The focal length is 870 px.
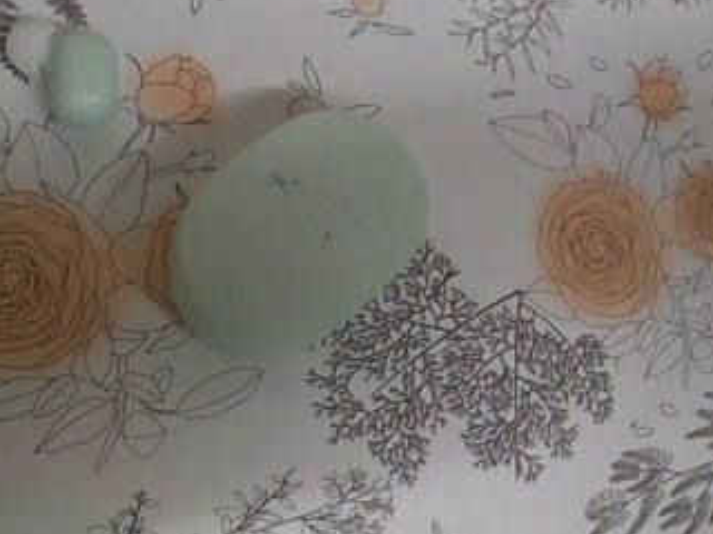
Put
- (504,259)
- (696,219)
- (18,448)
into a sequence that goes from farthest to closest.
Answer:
(696,219) > (504,259) > (18,448)

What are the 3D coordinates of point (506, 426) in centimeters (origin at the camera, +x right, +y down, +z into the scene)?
(3.7, 3.9, 21.2)

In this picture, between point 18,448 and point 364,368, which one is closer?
point 18,448

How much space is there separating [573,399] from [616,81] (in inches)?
3.71

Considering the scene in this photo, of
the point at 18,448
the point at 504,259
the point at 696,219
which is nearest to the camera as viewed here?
the point at 18,448

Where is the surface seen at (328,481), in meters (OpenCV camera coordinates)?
(-0.006, 0.048, 0.192)

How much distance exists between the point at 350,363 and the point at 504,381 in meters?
0.041

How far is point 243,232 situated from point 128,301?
0.033 m

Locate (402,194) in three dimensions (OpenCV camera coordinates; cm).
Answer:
(1.0, -1.5, 19.0)

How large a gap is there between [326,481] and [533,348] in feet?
0.213

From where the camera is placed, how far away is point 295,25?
22.2cm

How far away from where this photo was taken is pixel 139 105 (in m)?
0.202

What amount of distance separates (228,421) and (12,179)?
0.070 meters

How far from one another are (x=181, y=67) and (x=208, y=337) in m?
0.067

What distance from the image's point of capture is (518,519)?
0.206 meters

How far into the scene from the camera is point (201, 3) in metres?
0.214

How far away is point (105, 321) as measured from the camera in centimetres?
18.5

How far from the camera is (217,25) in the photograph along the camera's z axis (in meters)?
0.214

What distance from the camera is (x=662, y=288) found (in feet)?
0.786

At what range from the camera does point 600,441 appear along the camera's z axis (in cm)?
22.0

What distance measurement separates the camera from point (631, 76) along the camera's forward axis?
0.840 ft

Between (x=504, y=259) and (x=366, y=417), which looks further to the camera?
(x=504, y=259)

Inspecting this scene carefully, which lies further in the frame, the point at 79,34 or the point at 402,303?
the point at 402,303
